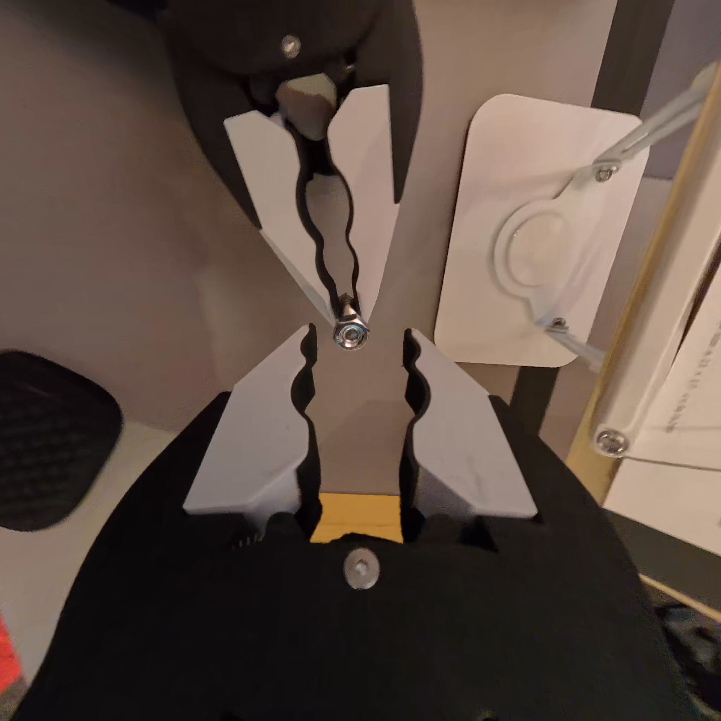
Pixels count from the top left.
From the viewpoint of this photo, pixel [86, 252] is 0.250 m away.
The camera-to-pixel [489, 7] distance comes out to 0.228 m.
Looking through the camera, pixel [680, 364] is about 0.133 m away.
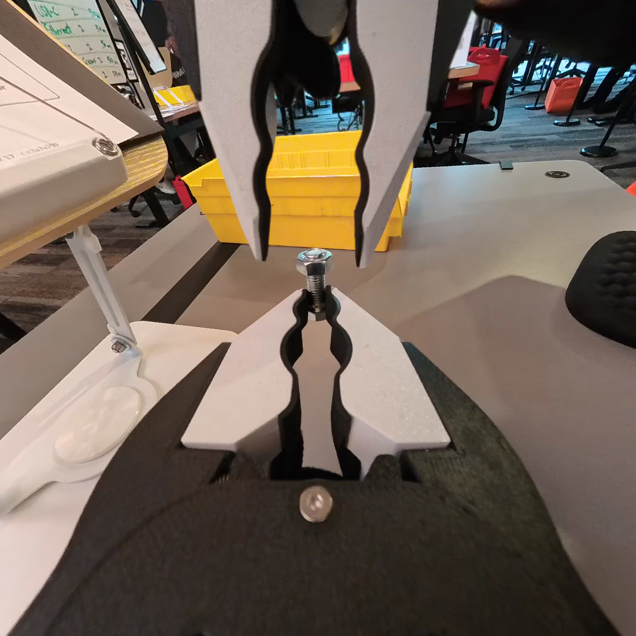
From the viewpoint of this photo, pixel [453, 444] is 0.063 m away.
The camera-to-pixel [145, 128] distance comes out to 0.192 m.
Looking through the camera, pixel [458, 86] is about 1.331 m away.
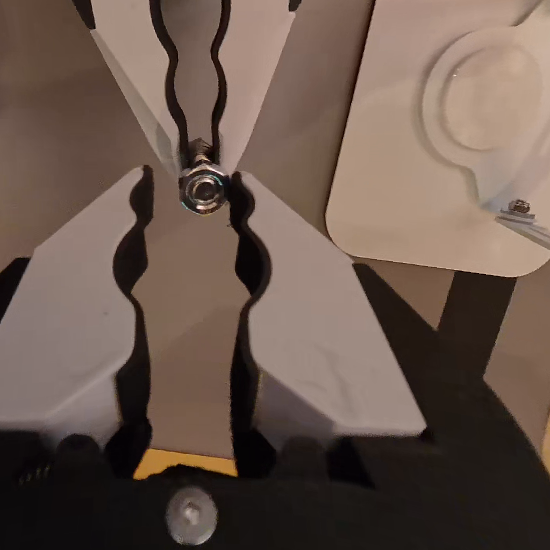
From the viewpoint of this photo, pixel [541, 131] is 0.309 m away.
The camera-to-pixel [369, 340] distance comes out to 0.084 m.
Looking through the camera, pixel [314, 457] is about 0.065 m away.
